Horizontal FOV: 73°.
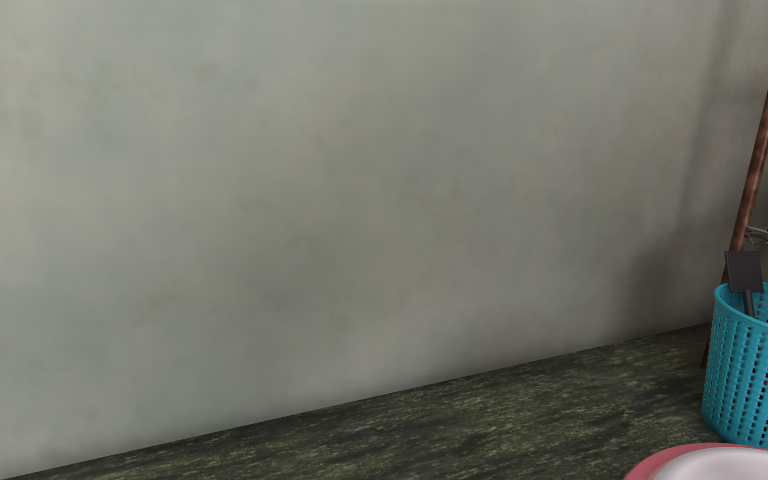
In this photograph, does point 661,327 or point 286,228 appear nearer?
point 286,228

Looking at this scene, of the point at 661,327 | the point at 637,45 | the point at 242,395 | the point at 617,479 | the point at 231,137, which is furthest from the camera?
the point at 661,327

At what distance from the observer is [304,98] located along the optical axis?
51.7 centimetres

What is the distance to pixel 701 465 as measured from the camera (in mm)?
389

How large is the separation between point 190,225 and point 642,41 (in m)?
0.579

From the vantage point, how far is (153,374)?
0.546 m

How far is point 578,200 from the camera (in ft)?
2.259

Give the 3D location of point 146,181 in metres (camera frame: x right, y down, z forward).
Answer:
(-0.222, -0.055, 0.487)

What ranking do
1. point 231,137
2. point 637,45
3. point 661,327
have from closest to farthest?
1. point 231,137
2. point 637,45
3. point 661,327

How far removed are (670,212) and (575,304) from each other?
0.196 meters

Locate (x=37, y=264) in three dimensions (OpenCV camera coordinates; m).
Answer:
(-0.315, 0.022, 0.474)

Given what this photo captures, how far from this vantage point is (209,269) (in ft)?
1.752

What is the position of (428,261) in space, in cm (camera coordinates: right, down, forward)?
(5.4, 2.6, 63.0)

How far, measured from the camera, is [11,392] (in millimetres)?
499

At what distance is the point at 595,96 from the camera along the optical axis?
2.124ft

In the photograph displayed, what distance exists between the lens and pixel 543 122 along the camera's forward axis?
2.069ft

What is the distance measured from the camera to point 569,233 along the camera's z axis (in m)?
0.700

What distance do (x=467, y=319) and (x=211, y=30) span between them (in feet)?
1.468

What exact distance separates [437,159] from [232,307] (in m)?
0.279

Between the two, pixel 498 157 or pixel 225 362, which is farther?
pixel 498 157

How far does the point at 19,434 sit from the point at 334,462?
31.3 centimetres

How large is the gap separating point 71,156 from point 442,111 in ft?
1.202

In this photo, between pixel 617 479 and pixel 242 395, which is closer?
pixel 617 479
